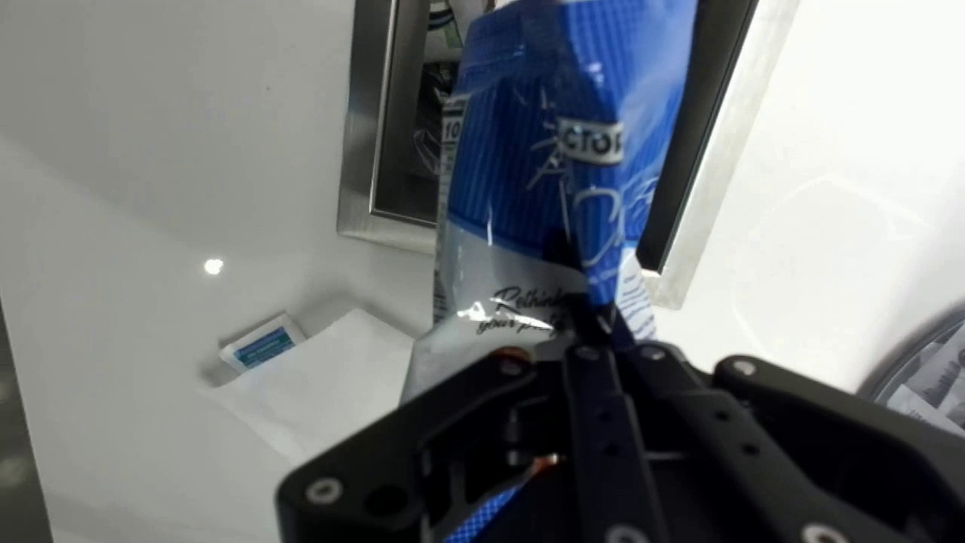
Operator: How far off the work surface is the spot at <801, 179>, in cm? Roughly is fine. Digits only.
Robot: 0
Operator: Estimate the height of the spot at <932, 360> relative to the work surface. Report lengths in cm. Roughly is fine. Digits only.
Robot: 2
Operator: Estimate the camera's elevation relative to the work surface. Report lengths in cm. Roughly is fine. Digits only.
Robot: 27
